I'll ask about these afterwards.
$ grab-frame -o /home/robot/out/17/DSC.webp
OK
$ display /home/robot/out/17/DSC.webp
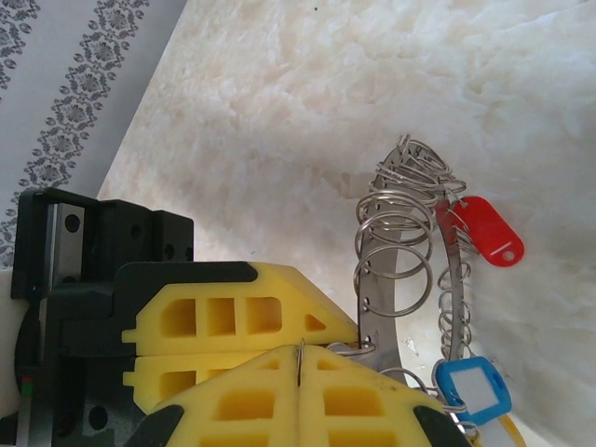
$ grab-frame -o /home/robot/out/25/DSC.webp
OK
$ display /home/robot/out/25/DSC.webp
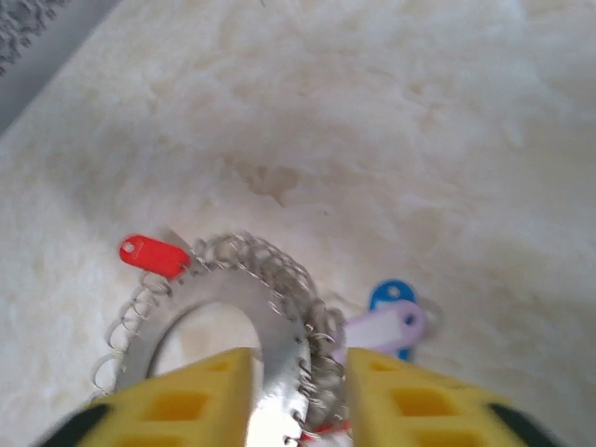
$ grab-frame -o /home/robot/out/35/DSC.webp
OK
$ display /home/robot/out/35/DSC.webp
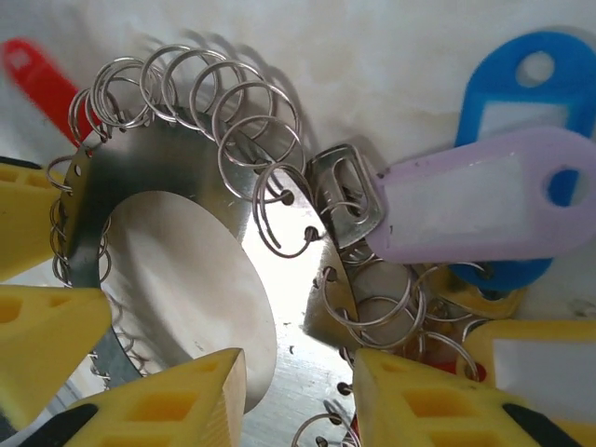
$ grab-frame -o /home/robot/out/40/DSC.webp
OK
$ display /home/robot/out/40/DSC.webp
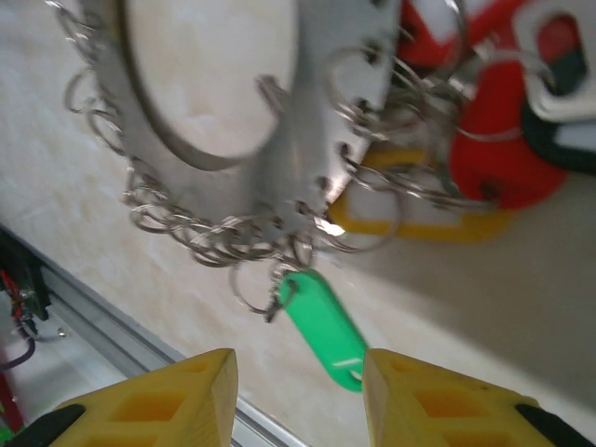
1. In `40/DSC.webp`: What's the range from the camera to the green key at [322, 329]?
13 cm
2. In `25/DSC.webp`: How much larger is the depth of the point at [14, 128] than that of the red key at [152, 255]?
30 cm
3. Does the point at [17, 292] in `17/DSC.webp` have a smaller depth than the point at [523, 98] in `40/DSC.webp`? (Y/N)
N
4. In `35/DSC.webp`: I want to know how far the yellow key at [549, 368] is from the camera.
8 cm
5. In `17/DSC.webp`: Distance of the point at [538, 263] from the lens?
21 cm
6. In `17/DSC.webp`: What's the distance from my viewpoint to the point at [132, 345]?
10 cm
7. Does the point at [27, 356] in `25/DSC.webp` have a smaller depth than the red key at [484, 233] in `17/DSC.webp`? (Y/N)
N
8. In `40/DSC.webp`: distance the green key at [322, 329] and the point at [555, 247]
8 cm
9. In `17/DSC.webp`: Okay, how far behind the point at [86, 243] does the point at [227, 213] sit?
28 cm
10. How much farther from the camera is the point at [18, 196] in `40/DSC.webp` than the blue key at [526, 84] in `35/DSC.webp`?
22 cm
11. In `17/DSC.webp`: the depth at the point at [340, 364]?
8 cm
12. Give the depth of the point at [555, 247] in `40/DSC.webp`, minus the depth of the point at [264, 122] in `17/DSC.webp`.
-32 cm
